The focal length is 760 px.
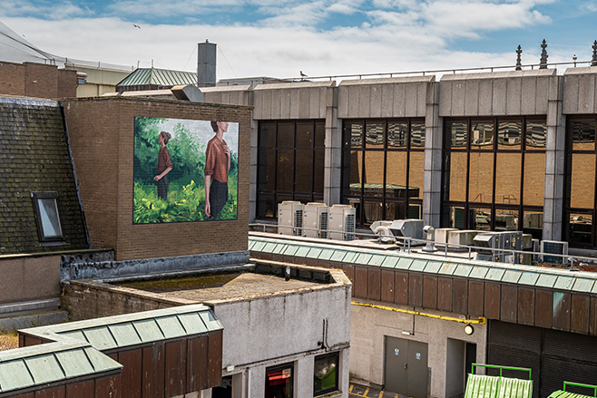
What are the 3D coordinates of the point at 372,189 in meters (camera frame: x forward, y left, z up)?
(38.28, -3.75, 0.46)

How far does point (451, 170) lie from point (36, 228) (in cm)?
2058

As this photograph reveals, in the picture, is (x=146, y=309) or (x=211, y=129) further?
(x=211, y=129)

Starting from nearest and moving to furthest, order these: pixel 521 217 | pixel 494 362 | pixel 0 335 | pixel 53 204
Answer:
pixel 0 335 → pixel 53 204 → pixel 494 362 → pixel 521 217

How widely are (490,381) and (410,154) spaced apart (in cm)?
1591

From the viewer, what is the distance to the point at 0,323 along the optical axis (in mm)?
19221

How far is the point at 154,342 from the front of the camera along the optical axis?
52.9 feet

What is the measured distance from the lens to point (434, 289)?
2844 centimetres

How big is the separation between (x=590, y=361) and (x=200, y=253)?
13.7m

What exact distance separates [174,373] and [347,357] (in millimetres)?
6825

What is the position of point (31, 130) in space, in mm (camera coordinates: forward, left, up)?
(22249, 7871, 2031)

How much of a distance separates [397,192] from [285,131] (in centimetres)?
763

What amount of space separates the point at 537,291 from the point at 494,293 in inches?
65.5

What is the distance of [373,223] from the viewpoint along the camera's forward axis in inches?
1395

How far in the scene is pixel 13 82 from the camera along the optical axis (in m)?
54.7

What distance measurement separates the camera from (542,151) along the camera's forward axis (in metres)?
32.7

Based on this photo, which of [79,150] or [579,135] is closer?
[79,150]

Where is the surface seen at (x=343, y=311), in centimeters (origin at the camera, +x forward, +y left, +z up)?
(2144, -127, -319)

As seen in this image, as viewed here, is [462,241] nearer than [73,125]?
No

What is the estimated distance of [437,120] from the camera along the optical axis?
1378 inches

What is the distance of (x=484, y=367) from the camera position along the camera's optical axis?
28676mm

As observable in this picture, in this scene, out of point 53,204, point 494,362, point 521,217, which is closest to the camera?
point 53,204

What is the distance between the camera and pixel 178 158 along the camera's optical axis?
23.6 meters
